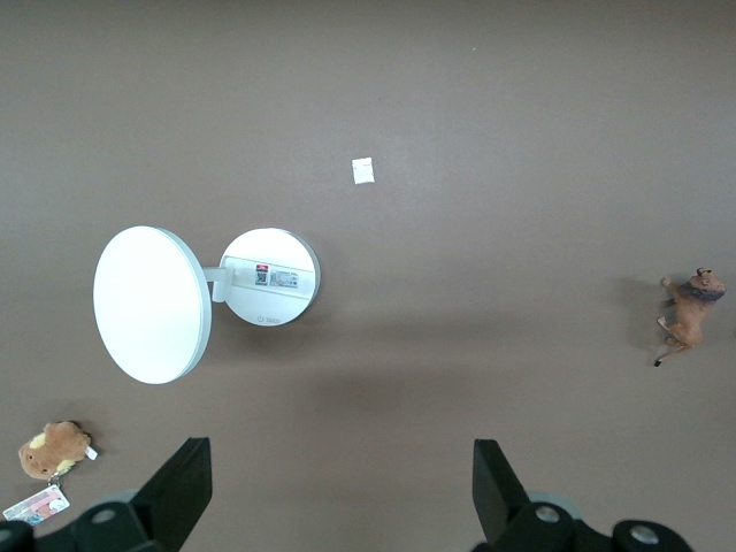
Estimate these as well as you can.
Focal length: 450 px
The camera sees the white round-based stand @ (267, 277) at a depth of 53.5 centimetres.
The estimated width of the small brown plush @ (53, 449) is 5.8 centimetres.
In this image, the depth of the paper scrap @ (361, 170) is roughly 54.3 centimetres.
